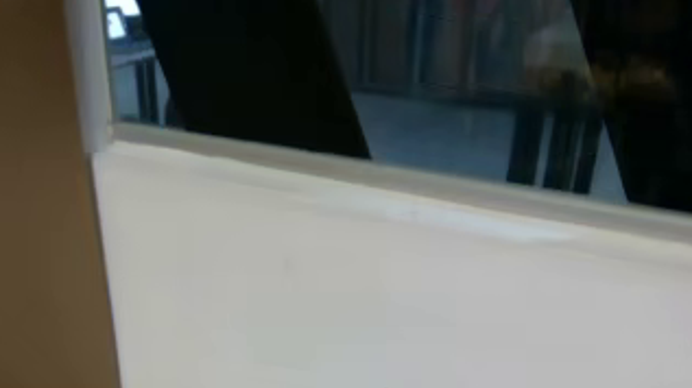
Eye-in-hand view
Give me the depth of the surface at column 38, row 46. 64.4 cm
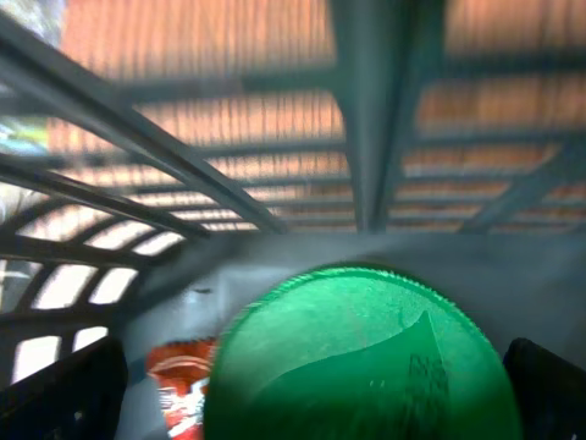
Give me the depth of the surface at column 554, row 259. 14.8 cm
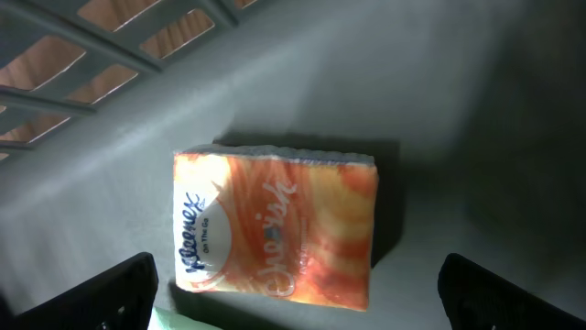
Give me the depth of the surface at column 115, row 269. 7.9 cm
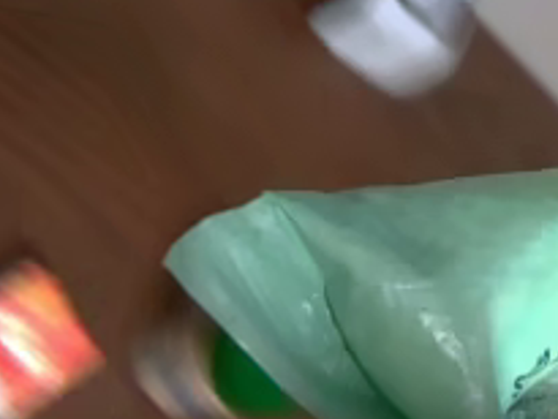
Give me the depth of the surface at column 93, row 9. 52.8 cm
